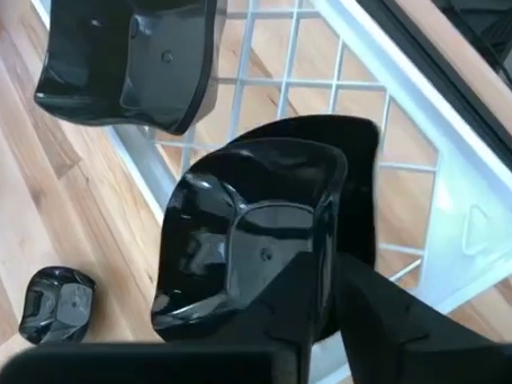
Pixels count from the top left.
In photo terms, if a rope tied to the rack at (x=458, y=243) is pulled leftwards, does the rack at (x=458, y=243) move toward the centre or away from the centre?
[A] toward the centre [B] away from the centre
[A]
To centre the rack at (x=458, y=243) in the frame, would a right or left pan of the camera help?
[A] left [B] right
[B]
